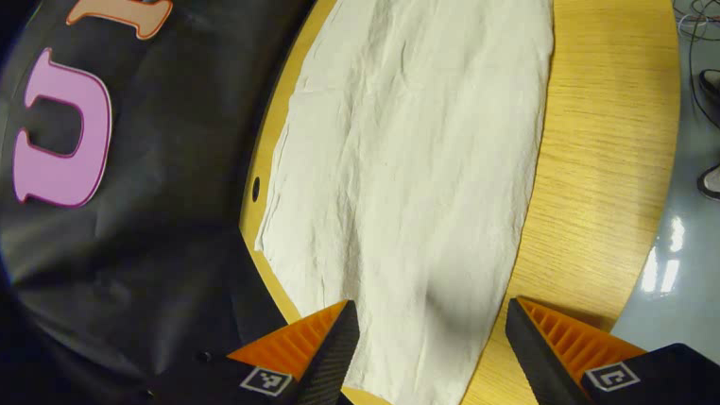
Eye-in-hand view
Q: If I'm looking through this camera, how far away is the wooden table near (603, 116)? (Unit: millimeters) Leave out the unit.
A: 93
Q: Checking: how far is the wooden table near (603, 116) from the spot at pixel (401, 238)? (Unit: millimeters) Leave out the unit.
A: 142
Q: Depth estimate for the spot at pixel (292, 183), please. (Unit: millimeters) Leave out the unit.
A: 375
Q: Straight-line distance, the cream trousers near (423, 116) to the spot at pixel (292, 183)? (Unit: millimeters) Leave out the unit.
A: 233
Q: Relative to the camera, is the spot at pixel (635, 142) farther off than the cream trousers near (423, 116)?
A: no
